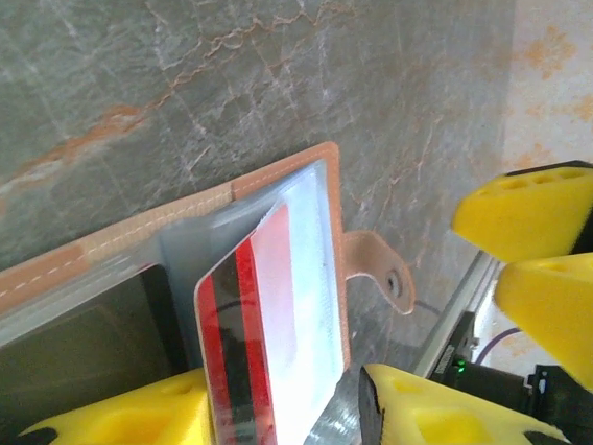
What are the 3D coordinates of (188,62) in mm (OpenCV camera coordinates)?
(-26, -39, 101)

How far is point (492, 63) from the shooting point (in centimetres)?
40.8

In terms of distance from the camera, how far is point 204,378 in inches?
3.27

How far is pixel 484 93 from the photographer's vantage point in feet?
1.304

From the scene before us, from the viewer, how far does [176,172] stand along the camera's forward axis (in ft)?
0.333

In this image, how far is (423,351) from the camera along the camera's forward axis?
32.2 centimetres

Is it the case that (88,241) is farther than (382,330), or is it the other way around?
(382,330)

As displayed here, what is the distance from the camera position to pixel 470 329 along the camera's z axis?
0.439 m

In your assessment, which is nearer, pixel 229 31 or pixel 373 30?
pixel 229 31

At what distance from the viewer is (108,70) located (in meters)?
0.084

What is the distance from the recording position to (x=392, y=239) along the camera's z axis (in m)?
0.232

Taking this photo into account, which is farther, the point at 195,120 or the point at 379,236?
the point at 379,236

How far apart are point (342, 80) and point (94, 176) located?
111 mm

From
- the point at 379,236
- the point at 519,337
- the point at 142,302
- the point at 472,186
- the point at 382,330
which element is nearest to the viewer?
the point at 142,302

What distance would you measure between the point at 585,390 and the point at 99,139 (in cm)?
36.8

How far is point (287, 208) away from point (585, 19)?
562 millimetres

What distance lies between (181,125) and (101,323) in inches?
1.96

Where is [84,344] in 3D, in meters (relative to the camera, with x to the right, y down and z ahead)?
(-0.045, 0.026, 0.084)

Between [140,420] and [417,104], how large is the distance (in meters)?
0.222

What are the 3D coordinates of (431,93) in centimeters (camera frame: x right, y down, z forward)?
(8.5, -8.1, 26.2)

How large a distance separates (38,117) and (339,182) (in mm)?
119

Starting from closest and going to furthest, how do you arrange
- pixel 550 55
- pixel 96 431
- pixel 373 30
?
1. pixel 96 431
2. pixel 373 30
3. pixel 550 55

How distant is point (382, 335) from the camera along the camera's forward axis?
0.785 feet
